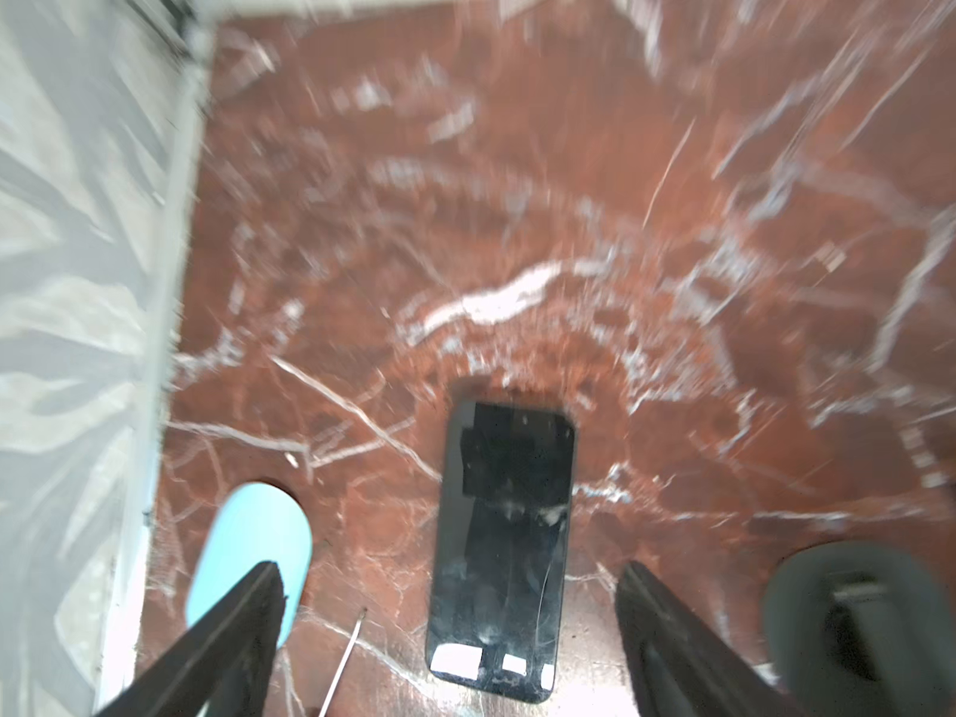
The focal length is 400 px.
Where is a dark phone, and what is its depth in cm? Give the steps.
Pixel: (506, 491)
Endpoints: (436, 545), (564, 558)
Span in the image = sqrt((564 - 436)^2 + (558 - 545)^2) = 129 px
Actual span ≈ 7.0 cm
Depth = focal length * actual span / span in the image = 400 * 7.0 / 129 = 21.7 cm
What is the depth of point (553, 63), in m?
0.247
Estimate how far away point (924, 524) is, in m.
0.196
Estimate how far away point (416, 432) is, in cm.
24.3
